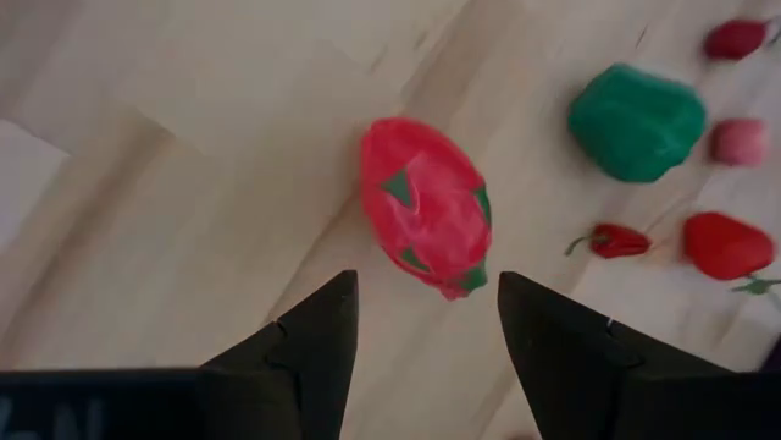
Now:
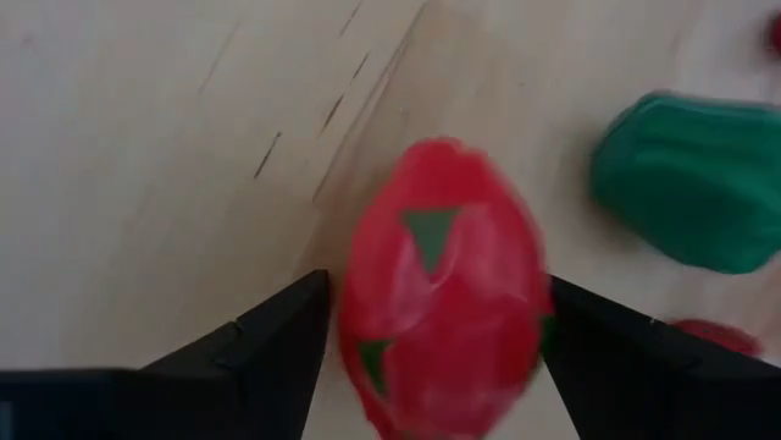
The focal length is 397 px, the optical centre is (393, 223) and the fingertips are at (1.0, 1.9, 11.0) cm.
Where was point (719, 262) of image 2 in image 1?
[634, 176]
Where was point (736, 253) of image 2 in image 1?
[644, 170]
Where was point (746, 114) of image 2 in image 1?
[664, 84]
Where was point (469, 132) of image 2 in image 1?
[495, 76]
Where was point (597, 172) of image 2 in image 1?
[574, 113]
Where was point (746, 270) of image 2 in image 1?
[650, 181]
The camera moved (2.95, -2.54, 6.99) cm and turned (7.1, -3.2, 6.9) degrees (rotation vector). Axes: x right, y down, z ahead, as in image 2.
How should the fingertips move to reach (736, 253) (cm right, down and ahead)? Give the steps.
In image 1: (644, 170)
Lens distortion: small
Corrected for the turn = (644, 170) rotated by (-7.1, 3.2, -6.9) degrees = (667, 187)
Parallax in x = 667 - 736 = -69 px
Pixels from centre = 667 - 393 = 274 px
Depth = (focal length × move right - pixels from centre × move ahead) / parallax = (397 × 2.95 - 274 × 6.99) / (-69) = (1171.15 - 1915.26) / (-69) = -744.11 / (-69) = 10.8 cm
Right of the camera ≈ 9.5 cm
Down from the camera ≈ 0.8 cm
From the fingertips = (right, down, depth) - fingertips = (9.5, 0.8, 10.8) - (1.0, 1.9, 11.0) = (8.5, -1.1, -0.2) cm
Would closing now pinch that exact spot? no
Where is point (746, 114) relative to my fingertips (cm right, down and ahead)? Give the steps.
In image 1: (664, 84)
Lens distortion: small
Corrected for the turn = (664, 84) rotated by (-7.1, 3.2, -6.9) degrees = (670, 101)
Parallax in x = 670 - 746 = -76 px
Pixels from centre = 670 - 393 = 277 px
Depth = (focal length × move right - pixels from centre × move ahead) / parallax = (397 × 2.95 - 277 × 6.99) / (-76) = (1171.15 - 1936.23) / (-76) = -765.08 / (-76) = 10.1 cm
Right of the camera = (x - centre x) × depth / focal length = (746 - 393) × 10.1 / 397 = 9.0 cm
Down from the camera = (y - centre y) × depth / focal length = (114 - 223) × 10.1 / 397 = -2.8 cm
From the fingertips = (right, down, depth) - fingertips = (9.0, -2.8, 10.1) - (1.0, 1.9, 11.0) = (8.0, -4.7, -0.9) cm
Would closing now pinch that exact spot? no
